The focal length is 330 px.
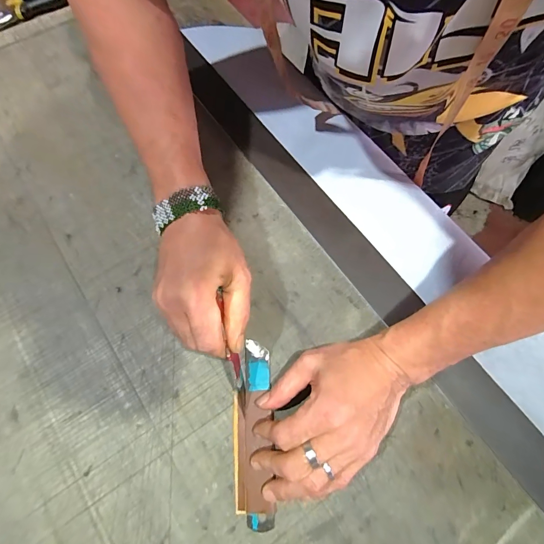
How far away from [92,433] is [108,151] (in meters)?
0.33

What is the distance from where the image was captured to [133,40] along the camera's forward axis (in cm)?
28.7

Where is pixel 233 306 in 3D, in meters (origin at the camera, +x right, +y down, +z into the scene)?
(-0.031, 0.030, 0.277)

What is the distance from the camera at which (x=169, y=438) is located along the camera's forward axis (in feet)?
0.99

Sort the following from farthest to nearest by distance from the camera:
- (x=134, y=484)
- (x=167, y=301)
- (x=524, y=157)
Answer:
1. (x=524, y=157)
2. (x=134, y=484)
3. (x=167, y=301)

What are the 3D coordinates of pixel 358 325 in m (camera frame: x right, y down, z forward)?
(0.090, 0.056, 0.337)

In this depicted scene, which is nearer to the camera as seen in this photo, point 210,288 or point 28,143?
point 210,288

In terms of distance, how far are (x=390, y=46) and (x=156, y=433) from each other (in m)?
0.35

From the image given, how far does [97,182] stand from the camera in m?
0.42

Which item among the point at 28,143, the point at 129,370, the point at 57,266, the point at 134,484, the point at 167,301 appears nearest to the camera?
the point at 167,301

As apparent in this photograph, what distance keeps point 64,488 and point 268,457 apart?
185 mm

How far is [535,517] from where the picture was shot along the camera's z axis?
26.5 cm

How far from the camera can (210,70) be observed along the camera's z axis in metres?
0.48

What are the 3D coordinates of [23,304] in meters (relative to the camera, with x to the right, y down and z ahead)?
(-0.260, 0.035, 0.356)

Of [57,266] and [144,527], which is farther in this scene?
[57,266]

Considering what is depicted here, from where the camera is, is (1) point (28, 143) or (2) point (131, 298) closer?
(2) point (131, 298)

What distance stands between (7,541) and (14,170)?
391mm

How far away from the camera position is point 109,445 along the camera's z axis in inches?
11.88

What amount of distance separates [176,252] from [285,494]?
0.21 metres

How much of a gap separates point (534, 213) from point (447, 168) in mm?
997

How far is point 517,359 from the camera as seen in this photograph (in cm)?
31.6

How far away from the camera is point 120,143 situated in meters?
0.44

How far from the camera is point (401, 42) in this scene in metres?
0.20
